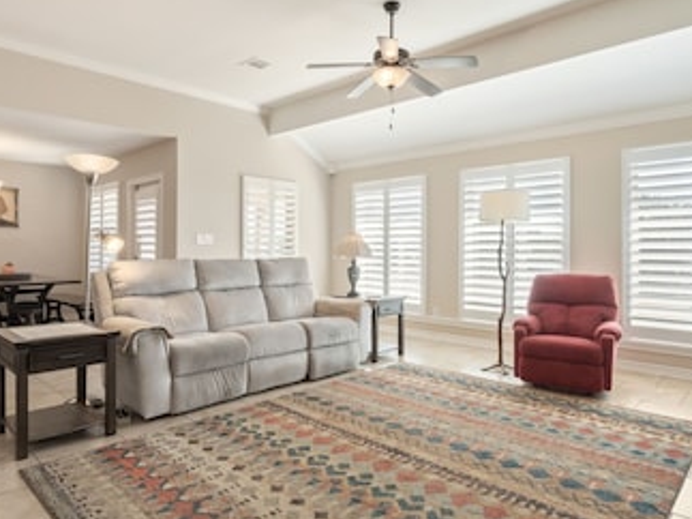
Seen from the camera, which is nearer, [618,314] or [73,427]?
[73,427]

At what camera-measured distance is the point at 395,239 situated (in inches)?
262

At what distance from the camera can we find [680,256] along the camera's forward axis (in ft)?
14.7

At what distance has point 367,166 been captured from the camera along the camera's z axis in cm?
692

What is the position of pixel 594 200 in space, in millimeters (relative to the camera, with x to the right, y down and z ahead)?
(2427, -597, 4975)

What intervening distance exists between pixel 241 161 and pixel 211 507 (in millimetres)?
4470

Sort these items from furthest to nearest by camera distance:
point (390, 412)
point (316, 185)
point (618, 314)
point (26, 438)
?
point (316, 185) > point (618, 314) > point (390, 412) > point (26, 438)

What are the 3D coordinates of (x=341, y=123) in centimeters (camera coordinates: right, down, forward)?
(-7, -164, 589)

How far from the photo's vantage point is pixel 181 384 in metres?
3.39

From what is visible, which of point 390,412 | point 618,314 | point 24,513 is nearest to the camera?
point 24,513

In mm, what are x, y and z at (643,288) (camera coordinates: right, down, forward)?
(2723, 249, 4706)

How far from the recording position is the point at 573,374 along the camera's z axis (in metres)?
4.01

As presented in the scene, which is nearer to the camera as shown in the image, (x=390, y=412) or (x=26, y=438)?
(x=26, y=438)

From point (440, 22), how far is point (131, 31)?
8.25ft

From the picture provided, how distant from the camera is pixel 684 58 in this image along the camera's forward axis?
3.80 metres

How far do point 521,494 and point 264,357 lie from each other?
6.97ft

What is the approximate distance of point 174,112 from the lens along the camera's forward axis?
532 cm

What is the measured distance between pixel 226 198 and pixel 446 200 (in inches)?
105

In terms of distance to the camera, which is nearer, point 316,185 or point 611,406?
point 611,406

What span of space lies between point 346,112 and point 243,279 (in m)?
2.21

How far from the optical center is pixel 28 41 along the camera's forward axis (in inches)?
163

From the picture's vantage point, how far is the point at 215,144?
5.73 meters

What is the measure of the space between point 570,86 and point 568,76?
20 centimetres
